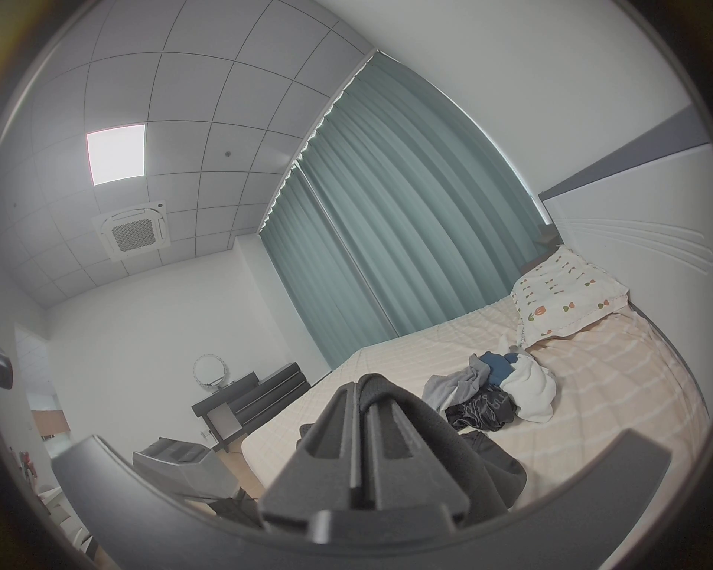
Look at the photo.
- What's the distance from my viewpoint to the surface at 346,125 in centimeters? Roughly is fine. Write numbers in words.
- One hundred seventy centimetres.
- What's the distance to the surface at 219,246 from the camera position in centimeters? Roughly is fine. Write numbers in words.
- Three hundred centimetres.
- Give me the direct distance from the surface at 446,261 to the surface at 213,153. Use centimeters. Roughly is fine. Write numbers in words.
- Two hundred fifty-eight centimetres.
